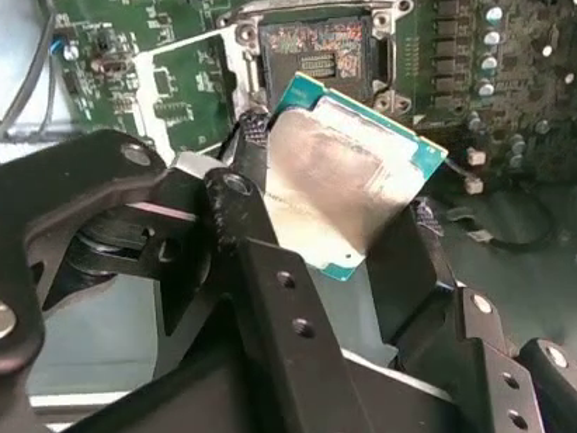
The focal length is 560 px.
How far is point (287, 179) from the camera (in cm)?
14.0
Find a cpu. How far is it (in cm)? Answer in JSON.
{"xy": [344, 183], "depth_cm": 13.9}
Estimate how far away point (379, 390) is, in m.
0.085
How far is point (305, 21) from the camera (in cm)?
28.9
